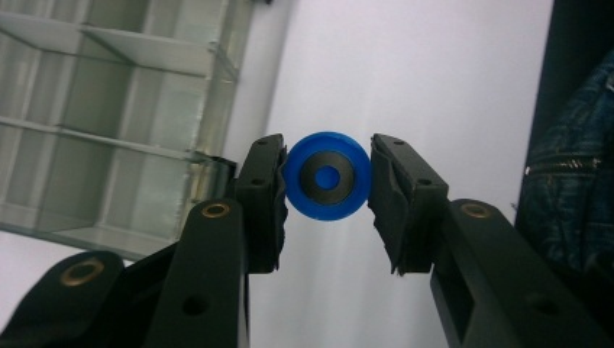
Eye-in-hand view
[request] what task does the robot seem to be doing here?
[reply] picking up or placing a small round object
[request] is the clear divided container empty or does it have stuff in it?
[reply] The clear divided container looks empty.
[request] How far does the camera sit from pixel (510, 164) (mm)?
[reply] about 164mm
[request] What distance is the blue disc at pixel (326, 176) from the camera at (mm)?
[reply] about 96mm
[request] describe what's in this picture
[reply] Two dark gripper fingers are around a round blue object with a dark ring on its face, above a white surface with a clear compartmented container on the left and some denim on the right.
